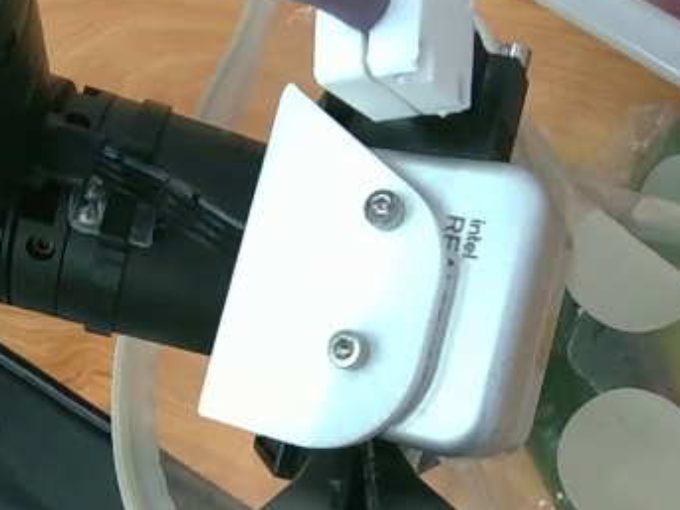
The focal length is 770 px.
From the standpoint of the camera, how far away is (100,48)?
45.2cm

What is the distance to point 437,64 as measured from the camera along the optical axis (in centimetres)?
9.5

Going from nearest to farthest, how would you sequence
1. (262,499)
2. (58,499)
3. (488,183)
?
(488,183) < (262,499) < (58,499)

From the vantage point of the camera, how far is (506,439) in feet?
0.34

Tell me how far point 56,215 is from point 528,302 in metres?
0.11

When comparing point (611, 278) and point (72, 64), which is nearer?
point (611, 278)

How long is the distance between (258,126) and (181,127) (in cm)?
21.0

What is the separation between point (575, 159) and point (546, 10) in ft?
0.21

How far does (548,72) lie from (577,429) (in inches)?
8.11

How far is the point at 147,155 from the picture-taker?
0.568ft

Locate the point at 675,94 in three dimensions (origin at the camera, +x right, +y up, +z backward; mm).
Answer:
(130, 62, -299)

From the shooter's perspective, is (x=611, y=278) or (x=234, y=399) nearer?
(x=234, y=399)

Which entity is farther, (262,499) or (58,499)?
(58,499)

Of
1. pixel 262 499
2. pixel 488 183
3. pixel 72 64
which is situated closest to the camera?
pixel 488 183

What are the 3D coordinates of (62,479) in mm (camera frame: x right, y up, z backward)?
(-154, -125, -420)

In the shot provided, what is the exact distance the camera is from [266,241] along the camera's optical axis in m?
0.11

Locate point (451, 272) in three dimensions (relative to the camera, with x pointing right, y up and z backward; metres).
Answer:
(0.015, -0.002, -0.102)

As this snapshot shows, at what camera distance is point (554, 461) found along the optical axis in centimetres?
15.3

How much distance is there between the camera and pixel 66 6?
46.9 cm

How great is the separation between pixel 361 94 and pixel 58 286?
0.332 feet

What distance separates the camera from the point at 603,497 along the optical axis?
0.489ft

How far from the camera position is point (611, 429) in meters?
0.15

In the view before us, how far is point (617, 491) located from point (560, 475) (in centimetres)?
1.2
